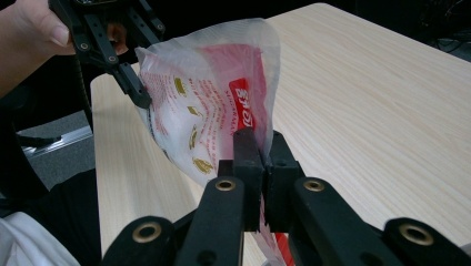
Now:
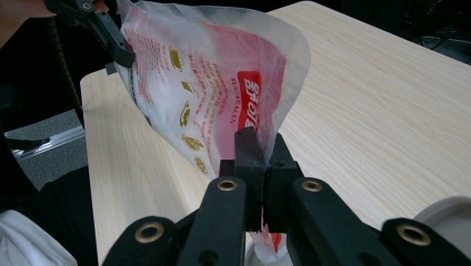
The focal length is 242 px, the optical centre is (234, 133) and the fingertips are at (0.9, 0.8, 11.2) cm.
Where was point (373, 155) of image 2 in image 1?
[390, 167]
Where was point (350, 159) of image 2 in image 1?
[365, 170]
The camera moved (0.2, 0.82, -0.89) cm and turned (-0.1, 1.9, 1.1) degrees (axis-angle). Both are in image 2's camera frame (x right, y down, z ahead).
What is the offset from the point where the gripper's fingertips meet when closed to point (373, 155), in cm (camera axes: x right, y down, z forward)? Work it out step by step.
Same point in image 1: (390, 167)
Lens distortion: small
Without the rotation = (390, 167) rotated by (0.1, -1.9, -1.1) degrees = (379, 163)
Shift in y = 163 - 155 = 8 px, too small to triangulate
Depth ≈ 29.5 cm
Right of the camera ≈ 17.1 cm
Down from the camera ≈ 2.7 cm
Offset = (right, down, depth) - fingertips = (17.1, 2.7, 29.5) - (0.9, 0.8, 11.2) = (16.2, 1.9, 18.3) cm
Would the fingertips close on that exact spot? no
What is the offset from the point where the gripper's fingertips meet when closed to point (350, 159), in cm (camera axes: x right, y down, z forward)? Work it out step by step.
Same point in image 1: (365, 170)
Lens distortion: small
Without the rotation = (365, 170) rotated by (0.1, -1.9, -1.1) degrees = (355, 167)
Shift in y = 167 - 159 = 8 px, too small to triangulate
Depth ≈ 29.6 cm
Right of the camera = (x - centre x) × depth / focal length = (350 - 234) × 29.6 / 242 = 14.2 cm
Down from the camera = (y - centre y) × depth / focal length = (159 - 133) × 29.6 / 242 = 3.2 cm
Offset = (right, down, depth) - fingertips = (14.2, 3.2, 29.6) - (0.9, 0.8, 11.2) = (13.3, 2.4, 18.4) cm
Would the fingertips close on that exact spot? no
